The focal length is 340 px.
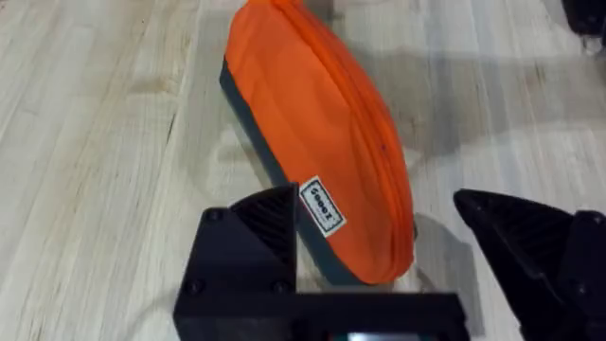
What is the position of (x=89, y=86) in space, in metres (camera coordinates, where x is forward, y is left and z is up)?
(0.314, 0.192, 0.080)

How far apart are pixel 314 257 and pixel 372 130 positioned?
10.0 centimetres

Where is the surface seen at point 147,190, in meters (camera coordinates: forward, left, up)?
(0.276, 0.123, -0.013)

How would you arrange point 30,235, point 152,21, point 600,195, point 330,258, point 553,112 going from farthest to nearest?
point 152,21
point 553,112
point 600,195
point 30,235
point 330,258

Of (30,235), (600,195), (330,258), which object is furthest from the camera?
(600,195)

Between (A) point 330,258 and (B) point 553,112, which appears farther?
(B) point 553,112

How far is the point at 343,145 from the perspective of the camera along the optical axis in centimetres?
20.4

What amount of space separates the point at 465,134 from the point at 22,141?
1.248 ft

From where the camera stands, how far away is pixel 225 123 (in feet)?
0.992

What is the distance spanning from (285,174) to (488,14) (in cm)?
29.8

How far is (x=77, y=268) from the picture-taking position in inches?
9.91

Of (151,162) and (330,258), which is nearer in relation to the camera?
(330,258)

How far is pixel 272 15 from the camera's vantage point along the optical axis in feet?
0.736

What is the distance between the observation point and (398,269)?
0.208m

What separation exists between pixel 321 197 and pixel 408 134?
0.131 m

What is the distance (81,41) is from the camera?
334 millimetres

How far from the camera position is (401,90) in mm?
322

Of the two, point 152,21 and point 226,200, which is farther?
point 152,21

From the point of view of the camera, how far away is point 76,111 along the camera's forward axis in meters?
0.303

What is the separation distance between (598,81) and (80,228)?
0.479 meters

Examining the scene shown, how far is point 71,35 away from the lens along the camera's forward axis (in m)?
0.336

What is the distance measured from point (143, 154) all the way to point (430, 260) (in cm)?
24.5

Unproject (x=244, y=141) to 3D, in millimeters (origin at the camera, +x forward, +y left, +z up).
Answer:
(296, 48, 28)
